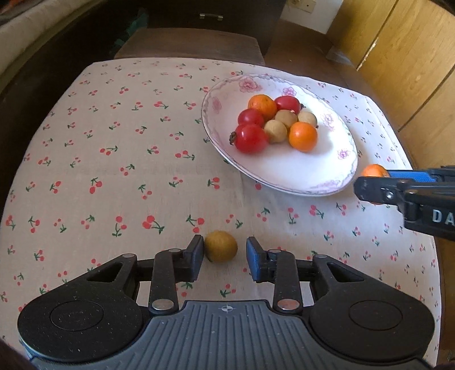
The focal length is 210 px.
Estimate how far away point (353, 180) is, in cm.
23.5
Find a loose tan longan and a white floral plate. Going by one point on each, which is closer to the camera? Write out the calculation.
Loose tan longan: at (221, 246), depth: about 14.5 cm
White floral plate: at (299, 176), depth: about 21.3 cm
Depths: 14.5 < 21.3
Closer: loose tan longan
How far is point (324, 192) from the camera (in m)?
0.174
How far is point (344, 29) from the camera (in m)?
0.781
